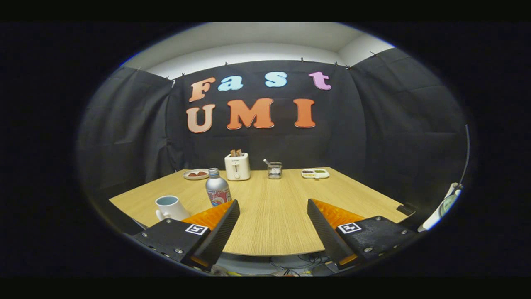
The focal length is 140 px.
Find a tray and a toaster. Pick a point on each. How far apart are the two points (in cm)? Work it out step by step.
Tray: pixel (315, 173), depth ≈ 77.1 cm
Toaster: pixel (237, 166), depth ≈ 72.9 cm
Gap across the image ≈ 45.0 cm
Depth gap = 77.1 - 72.9 = 4.2 cm
Distance = √(gap across the image² + depth gap²) = √(45.0² + 4.2²) = 45.2 cm
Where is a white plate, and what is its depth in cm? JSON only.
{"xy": [195, 174], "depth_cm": 78.2}
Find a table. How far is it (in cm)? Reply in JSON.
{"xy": [274, 220], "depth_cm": 37.8}
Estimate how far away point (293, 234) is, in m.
0.300
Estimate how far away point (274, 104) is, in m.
0.951
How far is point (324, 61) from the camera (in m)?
0.875
